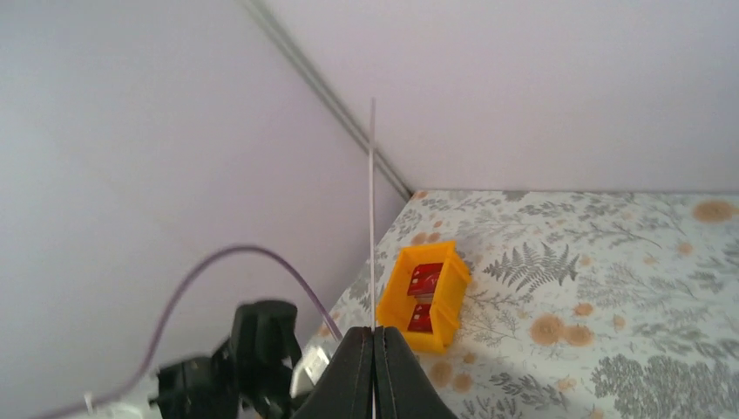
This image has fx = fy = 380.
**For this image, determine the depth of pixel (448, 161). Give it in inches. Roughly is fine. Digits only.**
32

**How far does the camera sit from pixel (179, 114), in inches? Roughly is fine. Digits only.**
27

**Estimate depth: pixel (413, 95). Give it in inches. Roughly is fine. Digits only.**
28

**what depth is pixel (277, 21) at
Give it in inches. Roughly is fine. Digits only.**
31

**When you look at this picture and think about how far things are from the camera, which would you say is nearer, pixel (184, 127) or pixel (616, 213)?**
pixel (616, 213)

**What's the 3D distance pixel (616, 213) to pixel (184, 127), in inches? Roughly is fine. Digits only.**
30

